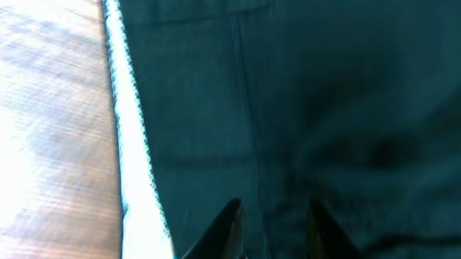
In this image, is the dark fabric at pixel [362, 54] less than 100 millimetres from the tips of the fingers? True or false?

true

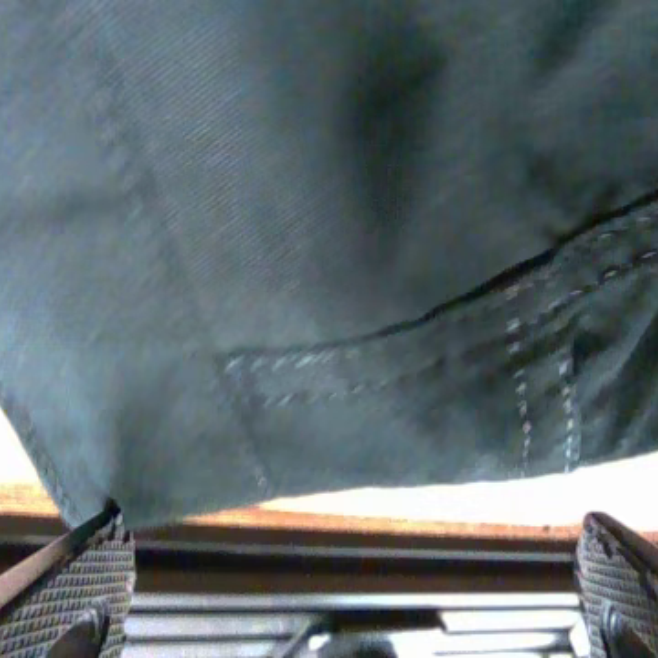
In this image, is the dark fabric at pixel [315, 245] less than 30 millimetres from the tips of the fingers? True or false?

false

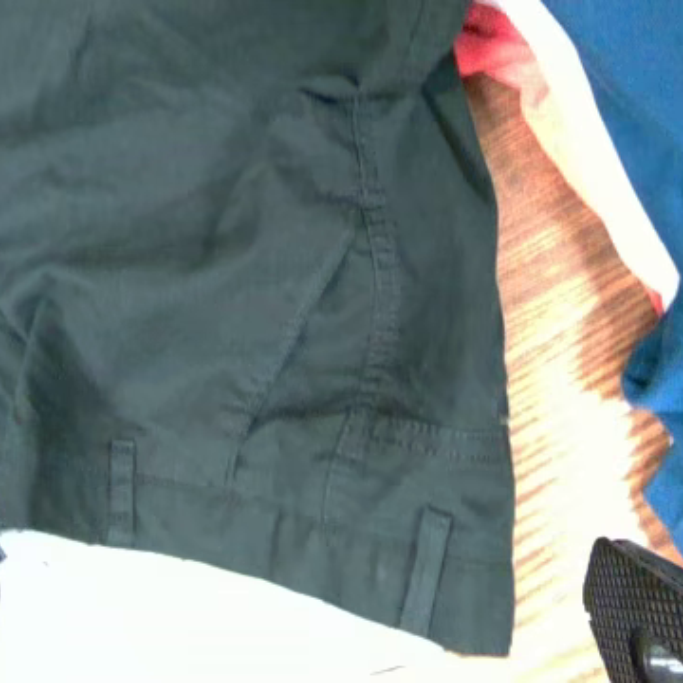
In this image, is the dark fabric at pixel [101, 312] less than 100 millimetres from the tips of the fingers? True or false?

false

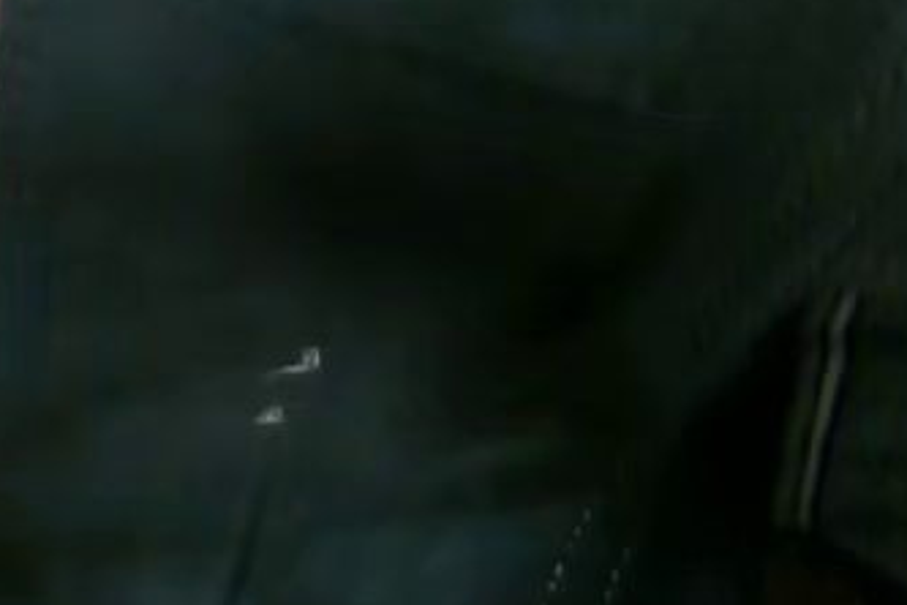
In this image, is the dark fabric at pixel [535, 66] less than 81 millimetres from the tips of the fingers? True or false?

true

